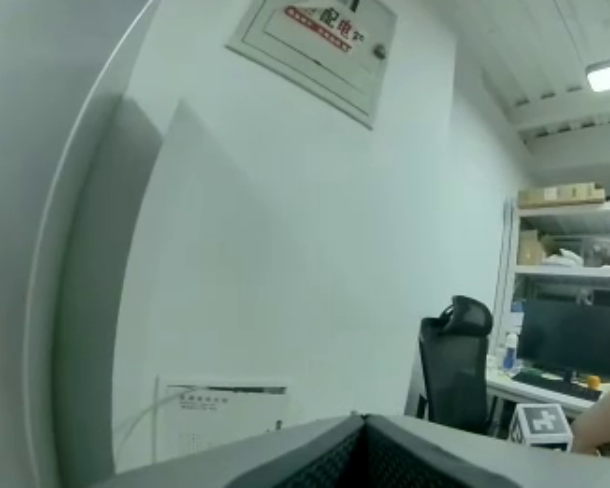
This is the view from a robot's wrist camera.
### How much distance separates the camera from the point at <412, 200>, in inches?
roughly 35.5 inches

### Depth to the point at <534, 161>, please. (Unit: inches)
roughly 80.0 inches

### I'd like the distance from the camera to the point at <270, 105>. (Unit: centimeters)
roughly 67.8 centimeters

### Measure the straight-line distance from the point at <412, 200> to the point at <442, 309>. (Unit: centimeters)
roughly 69.7 centimeters

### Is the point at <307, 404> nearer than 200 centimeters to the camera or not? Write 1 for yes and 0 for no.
1

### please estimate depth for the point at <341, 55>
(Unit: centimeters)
roughly 77.5 centimeters

